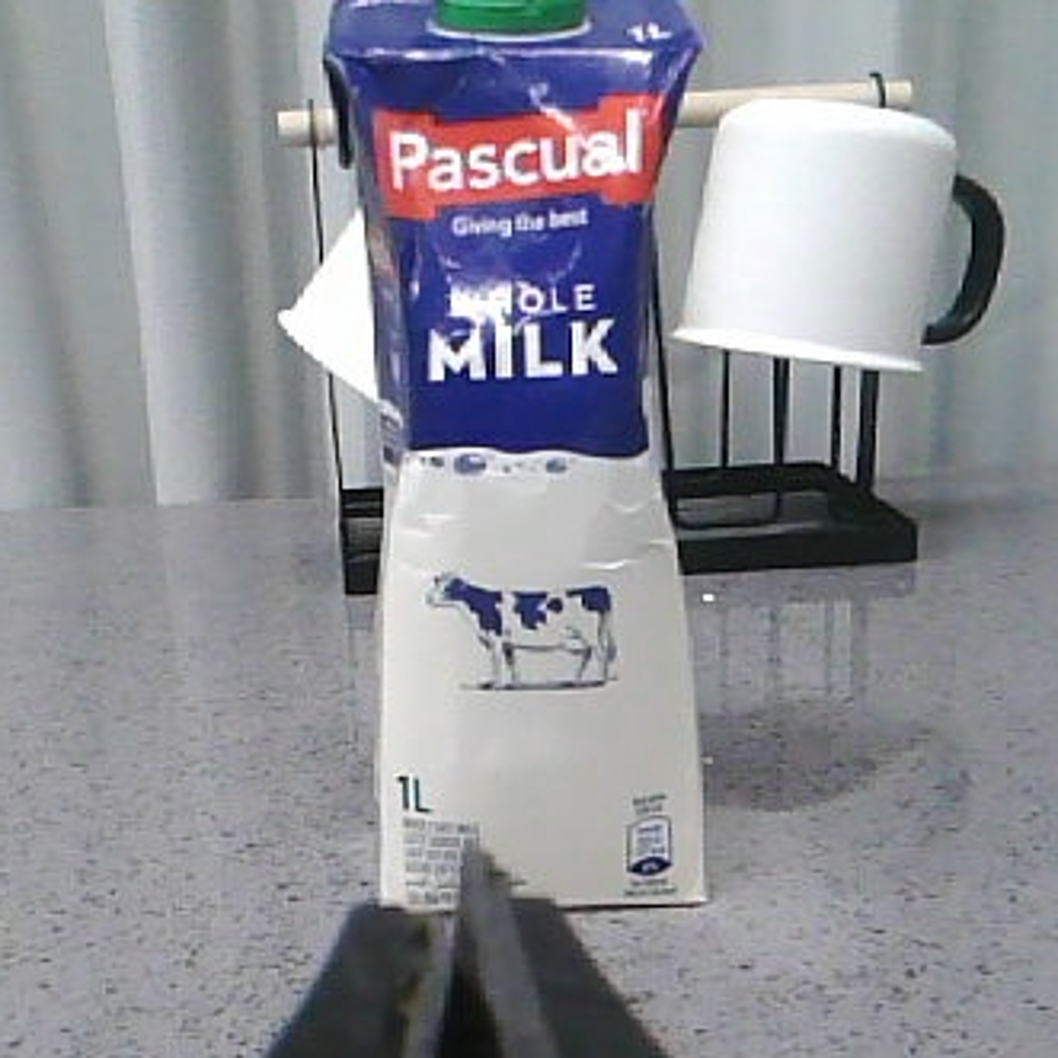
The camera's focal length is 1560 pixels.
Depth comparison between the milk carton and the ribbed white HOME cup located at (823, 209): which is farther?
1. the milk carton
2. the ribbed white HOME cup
2
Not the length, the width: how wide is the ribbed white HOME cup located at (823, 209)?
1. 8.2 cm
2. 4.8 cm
1
